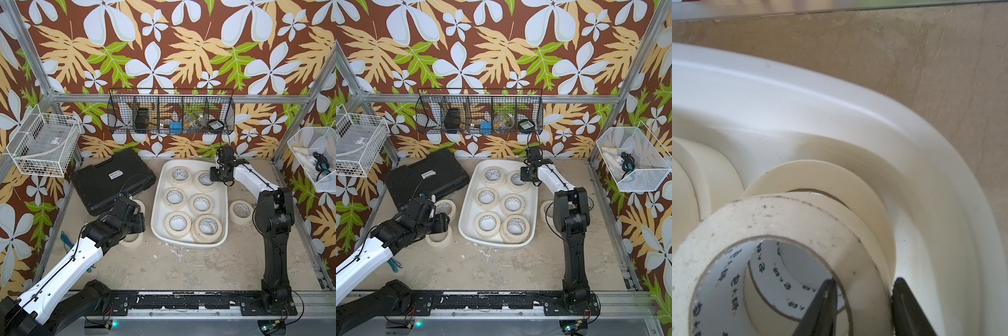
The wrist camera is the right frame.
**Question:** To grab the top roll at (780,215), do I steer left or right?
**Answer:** Left

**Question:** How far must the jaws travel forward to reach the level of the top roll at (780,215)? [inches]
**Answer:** Approximately 0.5 in

